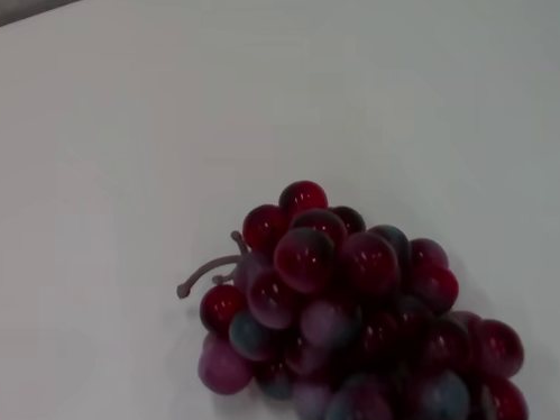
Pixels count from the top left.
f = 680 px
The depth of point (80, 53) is 337 millimetres.
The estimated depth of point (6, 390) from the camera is 235 millimetres.
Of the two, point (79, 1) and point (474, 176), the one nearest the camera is point (474, 176).
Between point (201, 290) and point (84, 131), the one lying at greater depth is point (84, 131).
